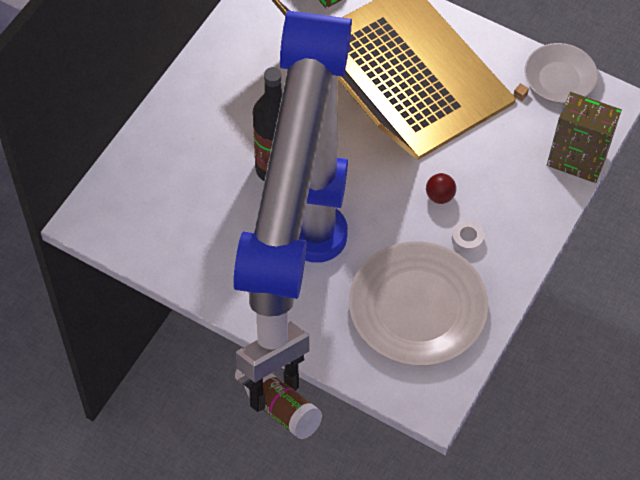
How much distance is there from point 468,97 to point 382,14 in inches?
10.26

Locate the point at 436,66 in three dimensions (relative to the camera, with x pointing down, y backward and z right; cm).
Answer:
(-34.3, -300.9, 23.0)

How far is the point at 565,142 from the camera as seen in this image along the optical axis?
282.3 centimetres

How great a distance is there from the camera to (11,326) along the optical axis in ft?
12.152

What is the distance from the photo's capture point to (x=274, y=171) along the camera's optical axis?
7.247 ft

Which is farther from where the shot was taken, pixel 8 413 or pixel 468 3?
pixel 468 3

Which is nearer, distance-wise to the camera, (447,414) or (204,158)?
(447,414)

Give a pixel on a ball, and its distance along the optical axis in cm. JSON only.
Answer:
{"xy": [441, 188], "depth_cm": 282.0}

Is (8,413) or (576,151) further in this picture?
(8,413)

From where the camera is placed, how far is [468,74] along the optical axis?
118.12 inches

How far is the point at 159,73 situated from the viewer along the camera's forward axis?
9.797 ft

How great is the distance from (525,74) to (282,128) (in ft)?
3.006

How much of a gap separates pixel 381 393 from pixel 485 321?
0.231 m

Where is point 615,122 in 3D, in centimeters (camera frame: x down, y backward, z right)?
(-21.4, -276.6, 53.7)

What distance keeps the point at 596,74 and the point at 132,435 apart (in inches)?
54.48

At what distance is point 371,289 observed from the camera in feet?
9.064

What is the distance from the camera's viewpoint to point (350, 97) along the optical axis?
2.984 m

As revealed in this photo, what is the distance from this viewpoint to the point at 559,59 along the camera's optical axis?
9.933ft
